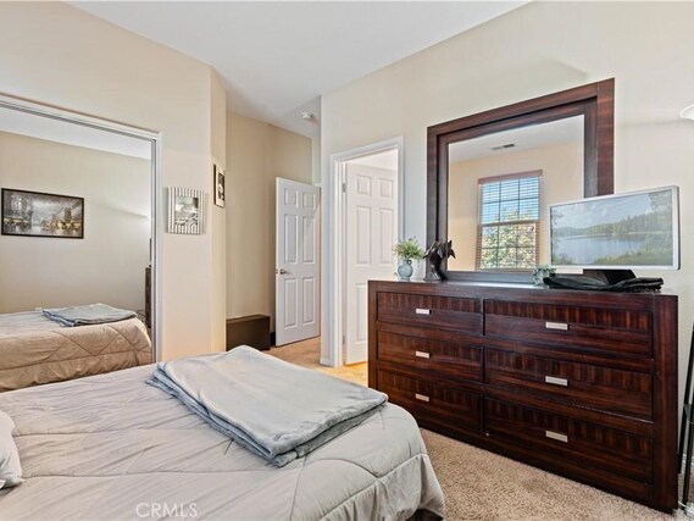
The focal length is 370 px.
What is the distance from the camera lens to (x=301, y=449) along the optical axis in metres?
1.04

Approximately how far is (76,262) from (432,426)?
108 inches

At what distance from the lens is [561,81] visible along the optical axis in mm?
2414

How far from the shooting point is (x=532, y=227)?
250 cm

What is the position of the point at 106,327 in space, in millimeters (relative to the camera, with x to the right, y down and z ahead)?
(-1801, 502, 2713)

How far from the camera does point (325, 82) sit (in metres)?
3.69

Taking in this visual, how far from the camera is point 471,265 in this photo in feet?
9.06

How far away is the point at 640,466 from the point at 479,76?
2.54 metres

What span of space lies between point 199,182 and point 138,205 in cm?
59

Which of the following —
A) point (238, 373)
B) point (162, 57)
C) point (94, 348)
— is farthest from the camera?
point (162, 57)

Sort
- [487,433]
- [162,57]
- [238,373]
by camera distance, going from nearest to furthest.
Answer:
[238,373], [487,433], [162,57]

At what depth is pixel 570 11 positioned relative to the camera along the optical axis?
2378 millimetres

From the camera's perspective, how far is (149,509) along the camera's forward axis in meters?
0.80

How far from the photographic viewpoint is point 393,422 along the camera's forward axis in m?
1.29

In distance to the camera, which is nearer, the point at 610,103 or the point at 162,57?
the point at 610,103

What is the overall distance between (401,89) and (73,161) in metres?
2.67

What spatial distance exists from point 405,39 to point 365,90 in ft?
2.21

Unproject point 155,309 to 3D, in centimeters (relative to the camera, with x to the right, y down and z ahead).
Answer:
(-162, 41, 308)

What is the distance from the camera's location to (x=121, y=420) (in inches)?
47.9

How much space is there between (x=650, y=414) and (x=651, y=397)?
0.08 metres

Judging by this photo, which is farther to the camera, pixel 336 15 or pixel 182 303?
pixel 182 303

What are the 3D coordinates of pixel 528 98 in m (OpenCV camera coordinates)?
(1.22, -1.09, 2.55)
